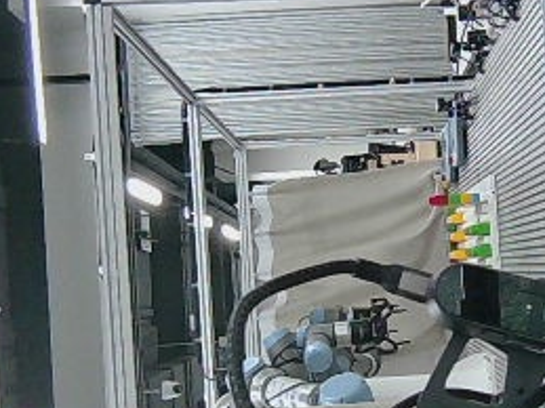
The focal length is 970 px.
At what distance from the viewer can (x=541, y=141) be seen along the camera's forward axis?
2.117m

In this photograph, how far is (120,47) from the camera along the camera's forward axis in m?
2.273

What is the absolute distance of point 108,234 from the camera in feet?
6.591

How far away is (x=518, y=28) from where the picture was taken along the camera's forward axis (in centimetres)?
230.8
